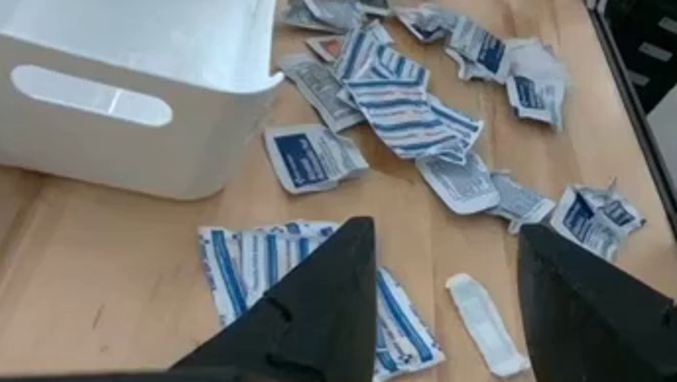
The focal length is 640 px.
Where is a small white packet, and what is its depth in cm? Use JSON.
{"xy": [506, 361], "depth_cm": 31.0}
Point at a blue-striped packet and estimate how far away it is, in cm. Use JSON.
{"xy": [406, 347], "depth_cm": 29.1}
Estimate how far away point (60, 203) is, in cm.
27.2
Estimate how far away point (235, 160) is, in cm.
28.9
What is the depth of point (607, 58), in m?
0.593
